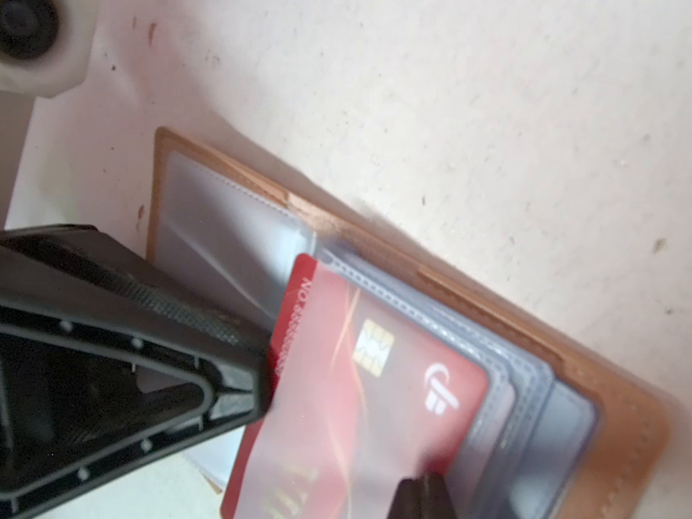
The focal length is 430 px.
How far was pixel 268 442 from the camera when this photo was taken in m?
0.129

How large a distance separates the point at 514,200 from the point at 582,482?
0.056m

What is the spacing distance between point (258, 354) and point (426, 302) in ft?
0.179

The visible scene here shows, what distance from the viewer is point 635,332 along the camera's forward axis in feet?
0.236

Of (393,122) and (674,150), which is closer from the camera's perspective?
(674,150)

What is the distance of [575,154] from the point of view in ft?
0.245

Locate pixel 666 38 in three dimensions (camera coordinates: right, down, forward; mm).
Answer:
(53, -35, 63)

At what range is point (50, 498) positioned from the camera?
0.423 feet

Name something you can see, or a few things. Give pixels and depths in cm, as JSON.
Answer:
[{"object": "counter", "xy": [629, 38], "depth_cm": 6.7}]

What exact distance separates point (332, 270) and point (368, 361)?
0.075ft

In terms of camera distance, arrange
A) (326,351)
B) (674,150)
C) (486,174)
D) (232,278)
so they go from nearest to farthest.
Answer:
(674,150) < (486,174) < (326,351) < (232,278)

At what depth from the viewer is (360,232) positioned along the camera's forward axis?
4.38 inches

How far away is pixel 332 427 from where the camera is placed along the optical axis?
0.114 meters

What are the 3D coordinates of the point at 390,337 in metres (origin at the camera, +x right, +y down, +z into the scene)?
(0.011, 0.017, 0.101)

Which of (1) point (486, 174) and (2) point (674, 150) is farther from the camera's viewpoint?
(1) point (486, 174)

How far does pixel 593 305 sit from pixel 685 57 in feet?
0.142

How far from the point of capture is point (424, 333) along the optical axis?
9.6cm

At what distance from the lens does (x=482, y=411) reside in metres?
0.089
